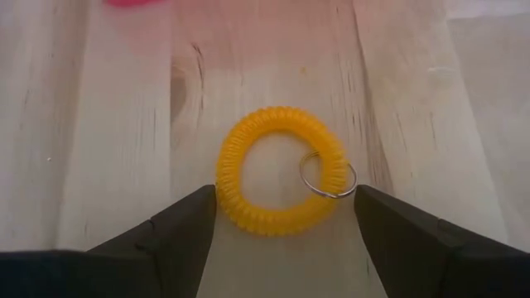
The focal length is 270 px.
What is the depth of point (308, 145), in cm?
11.7
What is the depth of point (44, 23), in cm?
13.2
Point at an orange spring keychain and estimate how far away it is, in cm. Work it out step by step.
Position in the image: (266, 222)
Opposite edges: (231, 218), (325, 127)
Apparent span = √((325 − 231)² + (218 − 127)²) = 131 px
True span ≈ 5.5 cm
Distance from the camera = focal length × true span / apparent span = 270 × 5.5 / 131 = 11.3 cm
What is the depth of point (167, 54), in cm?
12.8
